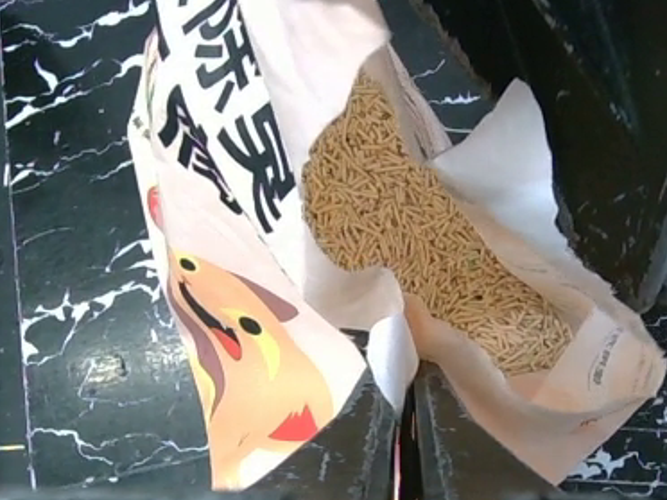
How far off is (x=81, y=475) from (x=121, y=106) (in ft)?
0.61

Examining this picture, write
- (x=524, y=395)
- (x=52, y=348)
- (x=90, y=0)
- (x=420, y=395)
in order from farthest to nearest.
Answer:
(x=90, y=0) → (x=52, y=348) → (x=524, y=395) → (x=420, y=395)

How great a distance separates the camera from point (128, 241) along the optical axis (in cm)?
35.4

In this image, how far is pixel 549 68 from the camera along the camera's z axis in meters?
0.11

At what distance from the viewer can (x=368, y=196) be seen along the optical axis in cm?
13.8

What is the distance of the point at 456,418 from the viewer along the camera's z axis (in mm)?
107

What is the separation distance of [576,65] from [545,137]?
18 millimetres

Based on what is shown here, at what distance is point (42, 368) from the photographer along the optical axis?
34.0 cm

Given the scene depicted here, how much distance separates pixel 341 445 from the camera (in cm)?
9.7

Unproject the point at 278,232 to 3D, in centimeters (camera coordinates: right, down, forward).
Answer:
(-1.0, -0.3, 14.0)

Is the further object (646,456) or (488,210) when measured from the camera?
(646,456)

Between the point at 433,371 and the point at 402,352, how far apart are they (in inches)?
0.65

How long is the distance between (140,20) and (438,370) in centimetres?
32.6

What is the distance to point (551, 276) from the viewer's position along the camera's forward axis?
5.19 inches

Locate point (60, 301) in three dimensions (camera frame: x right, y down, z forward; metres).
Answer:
(-0.129, 0.025, 0.350)

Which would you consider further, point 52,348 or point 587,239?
point 52,348

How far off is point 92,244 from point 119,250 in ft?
0.05

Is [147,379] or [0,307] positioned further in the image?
[0,307]

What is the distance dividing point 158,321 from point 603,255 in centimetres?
25.5

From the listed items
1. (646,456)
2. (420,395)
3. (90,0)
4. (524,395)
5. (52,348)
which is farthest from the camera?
(90,0)

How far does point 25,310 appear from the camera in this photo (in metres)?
0.35

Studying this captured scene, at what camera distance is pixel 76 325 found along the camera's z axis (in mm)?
344

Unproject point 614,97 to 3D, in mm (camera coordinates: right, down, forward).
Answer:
(40, -22, 98)
